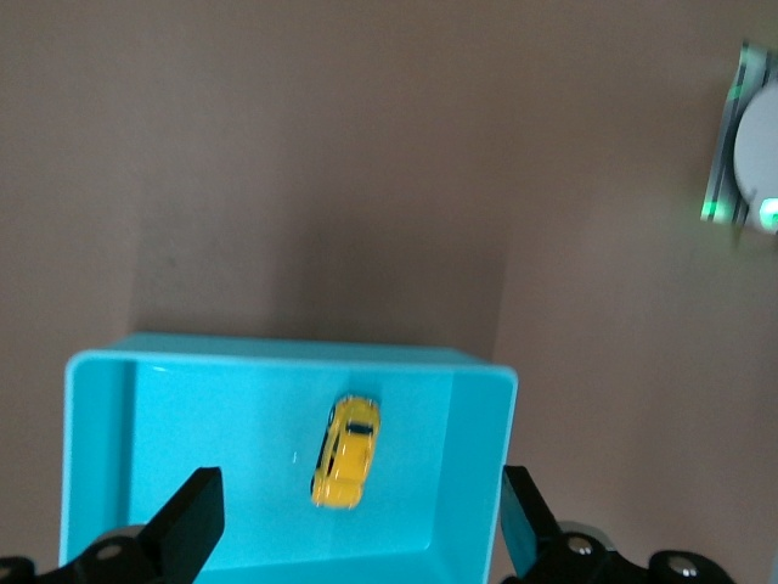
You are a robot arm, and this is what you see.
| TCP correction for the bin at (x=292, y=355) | Left: 6.3 cm, up: 0.4 cm. |
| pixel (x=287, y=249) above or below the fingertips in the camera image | Above. |
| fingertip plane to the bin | 18.0 cm. |
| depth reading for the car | 40.8 cm. |
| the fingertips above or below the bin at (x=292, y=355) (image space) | Below. |
